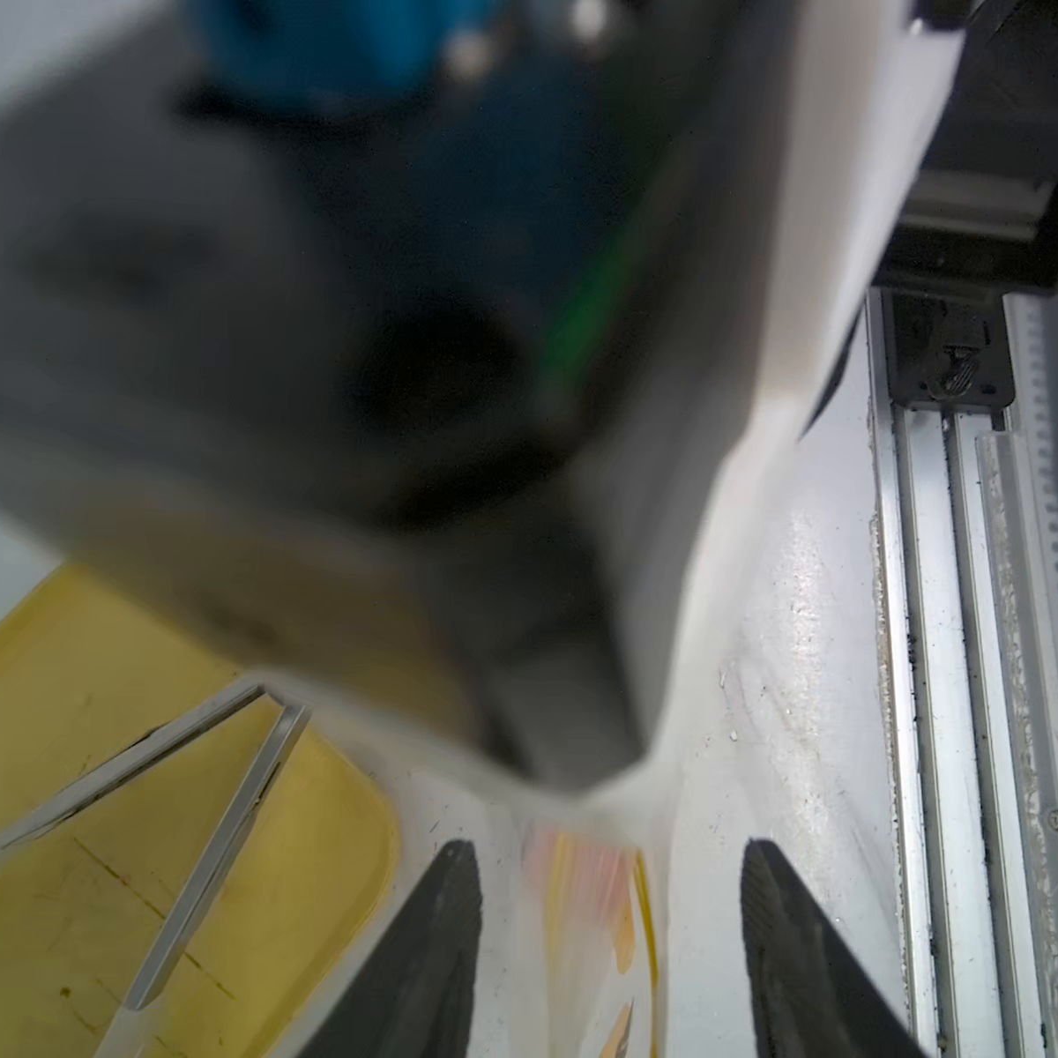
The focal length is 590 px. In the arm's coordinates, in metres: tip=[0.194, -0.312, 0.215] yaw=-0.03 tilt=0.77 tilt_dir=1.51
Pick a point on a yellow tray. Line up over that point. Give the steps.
Yellow tray: pixel (12, 979)
Going straight down, the gripper lands at: (579, 775)
Offset right in the picture ≈ -0.239 m
Offset up in the picture ≈ -0.074 m
Picture right, in the arm's axes = (cos(yaw), sin(yaw)) = (cos(-0.03), sin(-0.03)) = (1.000, -0.030)
Picture up, in the arm's axes = (-sin(yaw), cos(yaw)) = (0.030, 1.000)
Move = offset right × picture right + offset up × picture up = -0.239 × (1.000, -0.030) + (-0.074) × (0.030, 1.000) = (-0.241, -0.067) m
Target = tip + move = (0.194, -0.312) + (-0.241, -0.067) = (-0.047, -0.379) m
Length of the move = √((-0.241)² + (-0.067)²) = 0.250 m
Lined up already (within 0.02 m)? 0.250 ≥ 0.02, so no
